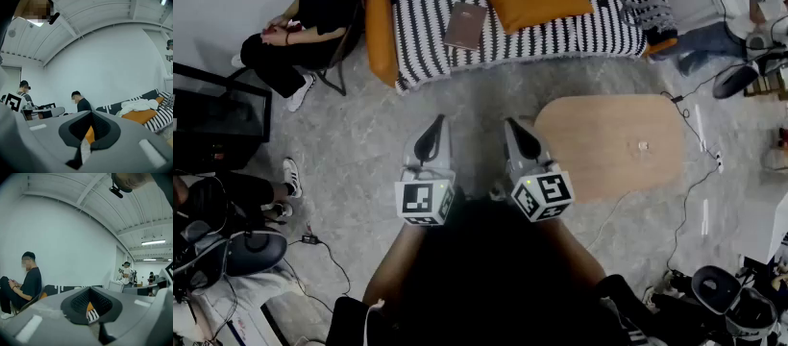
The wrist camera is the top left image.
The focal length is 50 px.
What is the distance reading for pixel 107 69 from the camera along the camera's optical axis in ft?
3.26

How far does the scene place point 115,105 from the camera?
909 mm

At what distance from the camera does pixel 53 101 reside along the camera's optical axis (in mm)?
1801

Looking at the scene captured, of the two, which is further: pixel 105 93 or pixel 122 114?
pixel 105 93

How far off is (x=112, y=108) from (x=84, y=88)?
30.12 inches

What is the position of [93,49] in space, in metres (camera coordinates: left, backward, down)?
(-0.161, -1.095, -0.899)

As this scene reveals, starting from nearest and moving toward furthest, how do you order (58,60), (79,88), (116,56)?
(116,56) < (79,88) < (58,60)

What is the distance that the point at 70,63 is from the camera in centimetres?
138.5

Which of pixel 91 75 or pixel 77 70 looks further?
pixel 77 70

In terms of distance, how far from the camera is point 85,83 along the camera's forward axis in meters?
1.21

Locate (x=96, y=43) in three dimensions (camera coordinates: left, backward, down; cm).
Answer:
(-23.5, -105.3, -109.9)

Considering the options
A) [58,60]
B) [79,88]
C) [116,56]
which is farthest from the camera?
[58,60]

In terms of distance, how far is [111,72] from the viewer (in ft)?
3.15

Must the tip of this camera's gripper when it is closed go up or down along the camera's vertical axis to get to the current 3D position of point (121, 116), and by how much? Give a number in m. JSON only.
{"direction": "down", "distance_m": 0.474}

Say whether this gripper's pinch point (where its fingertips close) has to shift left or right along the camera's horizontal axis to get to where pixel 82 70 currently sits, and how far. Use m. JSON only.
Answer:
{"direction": "left", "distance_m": 0.103}

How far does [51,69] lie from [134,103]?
8.915 ft

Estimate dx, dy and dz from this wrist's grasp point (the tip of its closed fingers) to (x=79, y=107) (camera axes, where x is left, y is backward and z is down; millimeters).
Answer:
(119, -690, 287)

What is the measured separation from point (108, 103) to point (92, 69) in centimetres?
82.4

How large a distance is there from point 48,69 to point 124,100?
110.84 inches

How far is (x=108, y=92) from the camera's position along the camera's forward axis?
3.291 ft

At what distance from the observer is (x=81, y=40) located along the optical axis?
4.038 ft

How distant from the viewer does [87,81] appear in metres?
1.19

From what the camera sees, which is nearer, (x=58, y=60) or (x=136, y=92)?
(x=136, y=92)

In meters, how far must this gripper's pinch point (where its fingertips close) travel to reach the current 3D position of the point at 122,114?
0.94

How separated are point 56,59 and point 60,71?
603mm

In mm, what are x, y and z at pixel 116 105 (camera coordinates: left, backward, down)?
(-583, -897, 394)

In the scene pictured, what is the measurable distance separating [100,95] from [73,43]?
1715 millimetres
